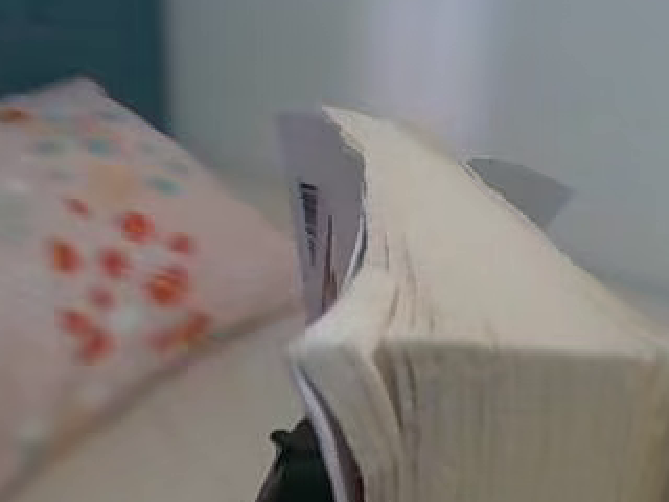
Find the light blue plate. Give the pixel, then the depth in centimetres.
not in frame
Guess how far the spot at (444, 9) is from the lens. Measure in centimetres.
96.3
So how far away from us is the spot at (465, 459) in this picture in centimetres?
6.0
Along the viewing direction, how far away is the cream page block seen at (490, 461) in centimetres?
6.0
